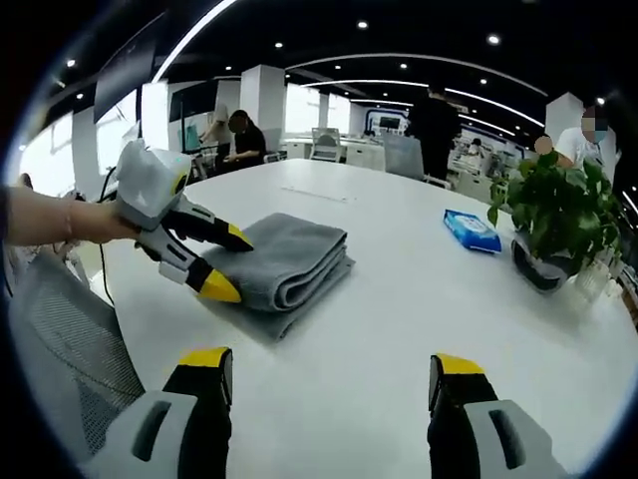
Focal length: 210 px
pixel (396, 329)/the folded grey towel at (284, 261) closer to camera: pixel (396, 329)
the white round worktop at (399, 298) range from camera (meters): 0.260
pixel (381, 427) camera range (meters): 0.125
depth reading for pixel (360, 371) (meters): 0.173
pixel (298, 237) range from camera (meters): 0.301
measured depth of pixel (288, 79) (meters): 3.462
